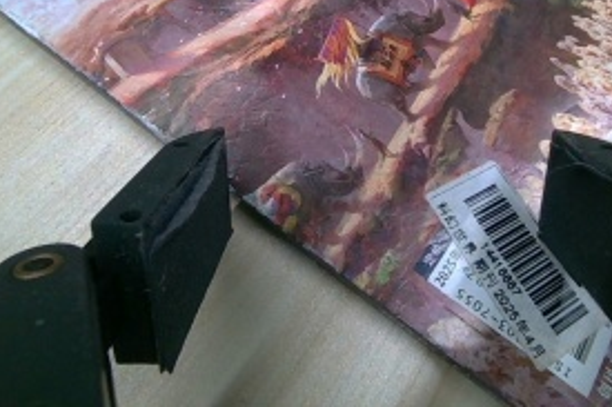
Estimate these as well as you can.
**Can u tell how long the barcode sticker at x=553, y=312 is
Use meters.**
0.040 m.

